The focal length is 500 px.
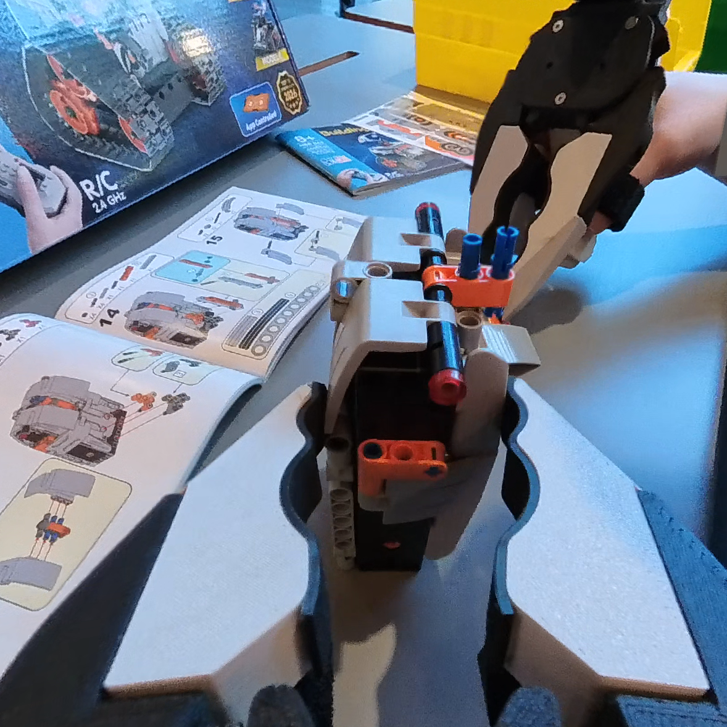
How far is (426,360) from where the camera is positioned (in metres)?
0.114

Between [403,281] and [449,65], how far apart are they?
1.894ft

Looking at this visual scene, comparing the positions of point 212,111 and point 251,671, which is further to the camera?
point 212,111

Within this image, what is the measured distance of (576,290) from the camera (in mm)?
328

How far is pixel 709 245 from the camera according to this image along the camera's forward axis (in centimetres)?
37.8

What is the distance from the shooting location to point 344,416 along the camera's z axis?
0.430 feet

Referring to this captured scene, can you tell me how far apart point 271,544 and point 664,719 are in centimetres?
6.0

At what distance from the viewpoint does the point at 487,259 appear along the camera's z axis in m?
0.290

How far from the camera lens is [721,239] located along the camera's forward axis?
386 mm

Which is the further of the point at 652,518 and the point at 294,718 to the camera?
the point at 652,518

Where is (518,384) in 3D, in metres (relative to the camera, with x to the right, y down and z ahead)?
(0.040, 0.006, 0.123)

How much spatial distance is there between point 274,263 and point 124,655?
0.292 m

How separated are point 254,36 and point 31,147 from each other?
0.212 m

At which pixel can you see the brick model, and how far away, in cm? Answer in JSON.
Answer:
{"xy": [401, 415], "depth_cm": 12.3}

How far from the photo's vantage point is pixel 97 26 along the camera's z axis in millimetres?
336

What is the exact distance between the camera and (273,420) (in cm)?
11.6

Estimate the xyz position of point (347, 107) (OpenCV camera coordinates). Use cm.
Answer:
(-1.2, -26.3, 57.0)
